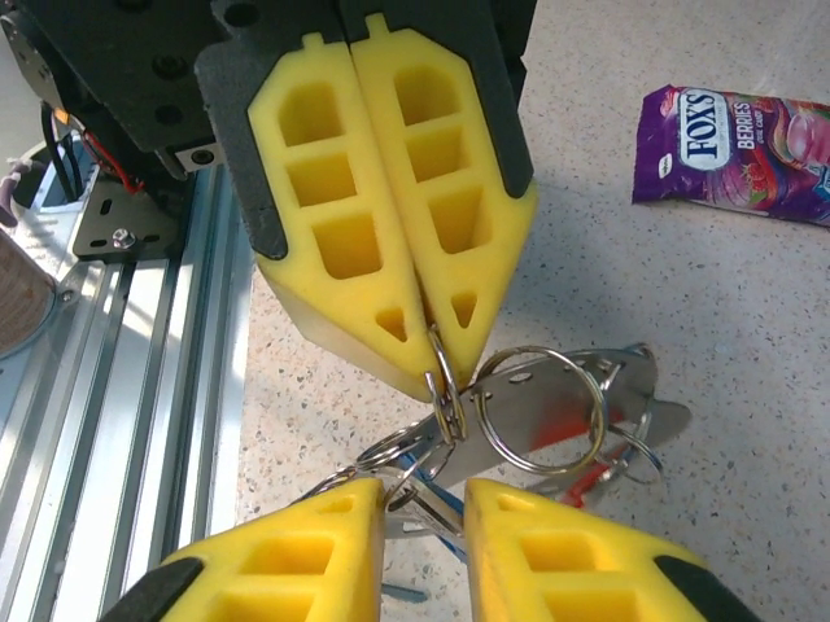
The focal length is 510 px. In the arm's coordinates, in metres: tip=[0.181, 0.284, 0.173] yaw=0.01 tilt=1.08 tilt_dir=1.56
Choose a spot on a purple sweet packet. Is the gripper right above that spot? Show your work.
Purple sweet packet: at (750, 154)
Where the gripper would land: (422, 524)
Offset right in the picture ~ 0.237 m
Offset up in the picture ~ 0.272 m
Picture right, in the arm's axes = (cos(yaw), sin(yaw)) = (cos(0.01), sin(0.01)) = (1.000, 0.010)
Picture up, in the arm's axes = (-sin(yaw), cos(yaw)) = (-0.010, 1.000)
Move = offset right * picture right + offset up * picture up = 0.237 * (1.000, 0.010) + 0.272 * (-0.010, 1.000) = (0.234, 0.274) m
Target = tip + move = (0.181, 0.284) + (0.234, 0.274) = (0.415, 0.558) m
Length of the move = sqrt(0.234**2 + 0.274**2) = 0.360 m
Lined up (within 0.02 m)? 0.360 >= 0.02, so no
